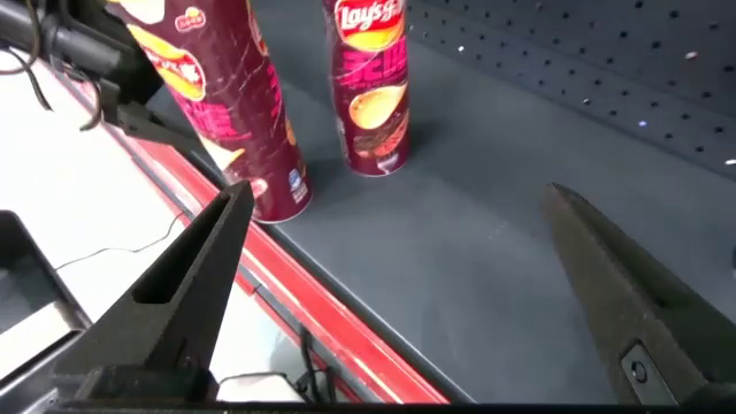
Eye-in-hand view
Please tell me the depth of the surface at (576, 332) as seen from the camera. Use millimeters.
255mm
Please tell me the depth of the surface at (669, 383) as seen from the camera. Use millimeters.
68mm
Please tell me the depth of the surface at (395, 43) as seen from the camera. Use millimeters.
236mm
